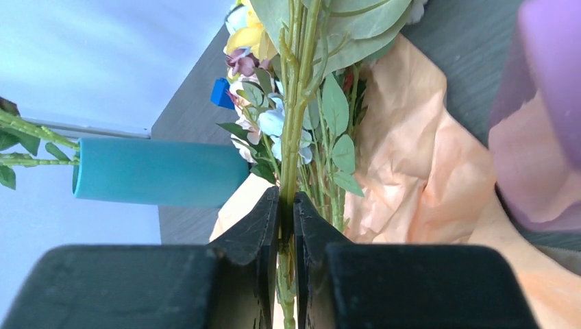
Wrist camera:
Input: Hey, which is nearer the camera, the point at (364, 226) or the point at (17, 61)?
[A] the point at (17, 61)
[B] the point at (364, 226)
Output: [B] the point at (364, 226)
Input: I'd like to know the distance between the point at (214, 180) and the point at (364, 226).
[A] 18.8 inches
[B] 12.7 inches
[C] 8.5 inches
Output: [C] 8.5 inches
Input: From where this photo was taken, how far away is the point at (140, 53)?
[A] 23.4 inches
[B] 46.9 inches
Output: [A] 23.4 inches
Input: From where the camera sits, does the point at (399, 67) lie nearer than the point at (144, 229)?
[A] No
[B] Yes
Output: [B] Yes
